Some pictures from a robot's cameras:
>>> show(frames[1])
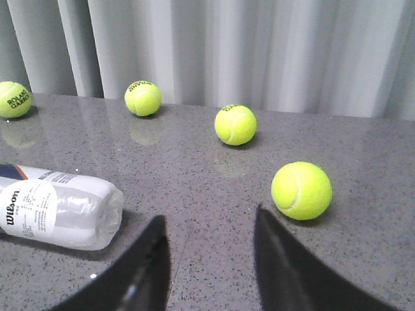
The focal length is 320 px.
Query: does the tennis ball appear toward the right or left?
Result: Right
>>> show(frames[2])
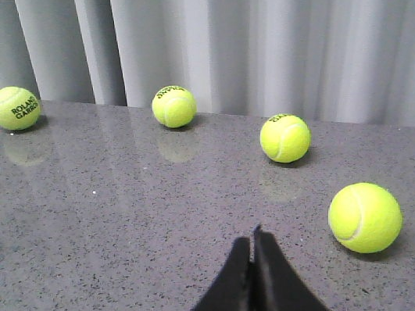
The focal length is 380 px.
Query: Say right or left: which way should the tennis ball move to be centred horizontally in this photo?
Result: Left
